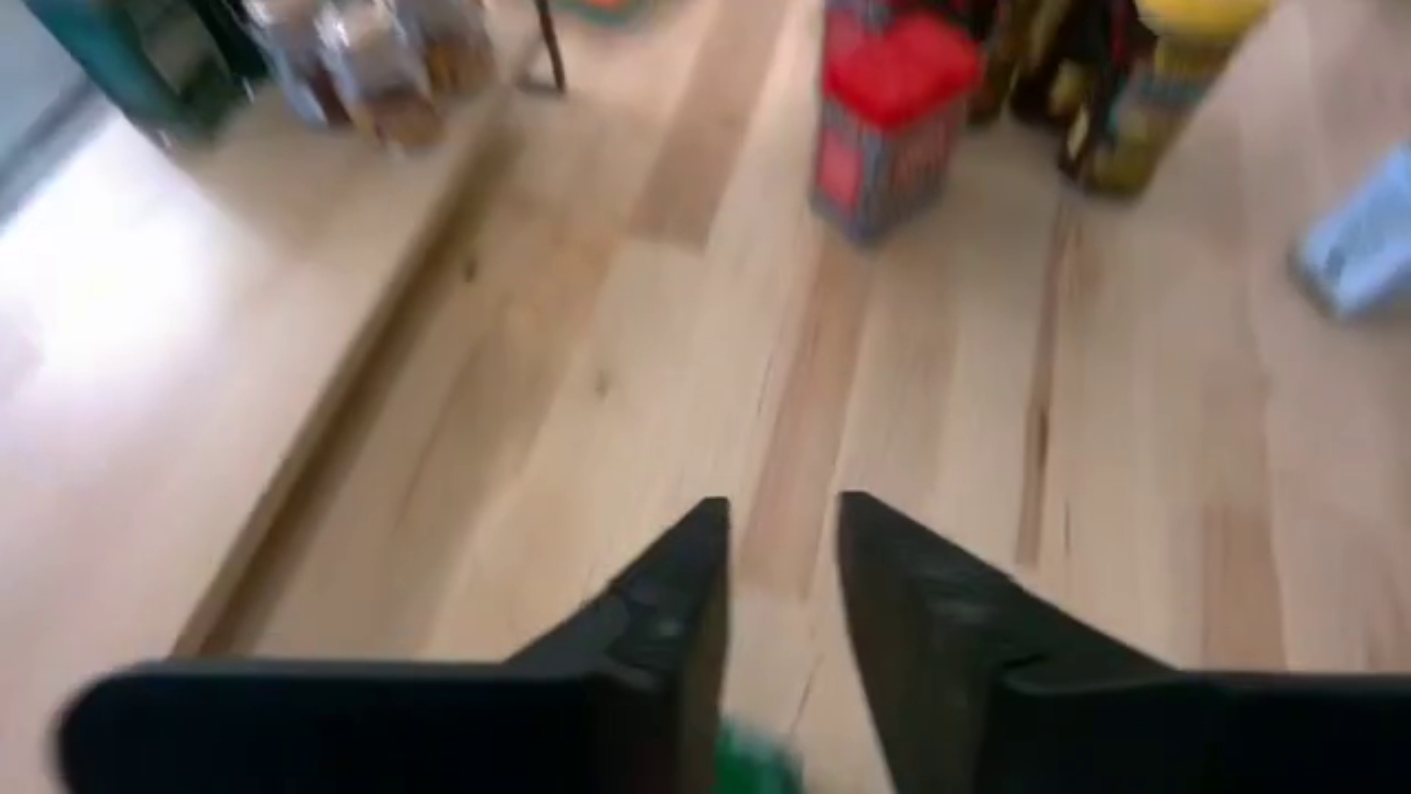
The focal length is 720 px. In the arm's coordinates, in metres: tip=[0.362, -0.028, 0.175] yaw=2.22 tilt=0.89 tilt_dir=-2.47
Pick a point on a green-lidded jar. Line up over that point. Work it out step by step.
Green-lidded jar: at (164, 54)
Spot straight below the gripper: (755, 705)
Offset right in the picture ≈ -0.256 m
Offset up in the picture ≈ 0.255 m
Picture right, in the arm's axes = (cos(yaw), sin(yaw)) = (cos(2.22), sin(2.22)) = (-0.605, 0.797)
Picture up, in the arm's axes = (-sin(yaw), cos(yaw)) = (-0.797, -0.605)
Move = offset right × picture right + offset up × picture up = -0.256 × (-0.605, 0.797) + 0.255 × (-0.797, -0.605) = (-0.048, -0.358) m
New position = tip + move = (0.362, -0.028) + (-0.048, -0.358) = (0.314, -0.386) m
Distance to move = √((-0.048)² + (-0.358)²) = 0.361 m
Already lined up (within 0.02 m)? 0.361 ≥ 0.02, so no
